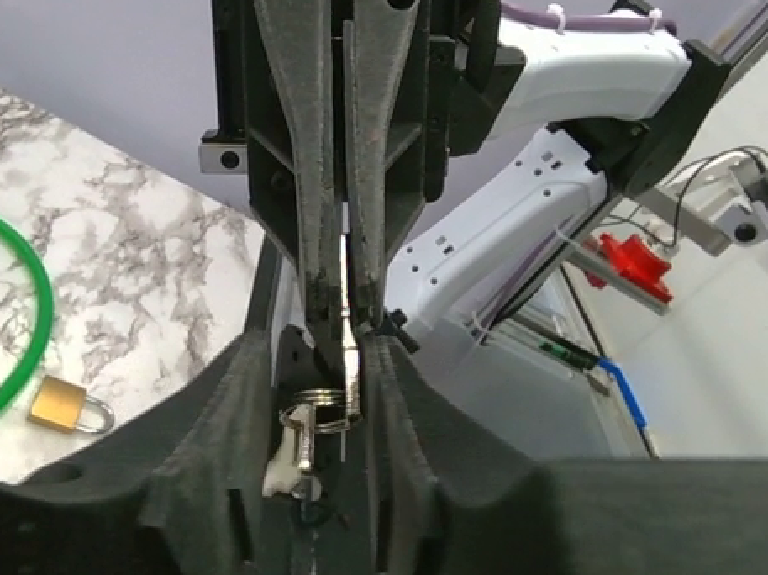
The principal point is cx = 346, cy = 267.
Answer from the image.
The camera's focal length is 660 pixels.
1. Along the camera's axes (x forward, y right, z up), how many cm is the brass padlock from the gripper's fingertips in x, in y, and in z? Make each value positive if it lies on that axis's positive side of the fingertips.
31.4, -19.6, -7.7
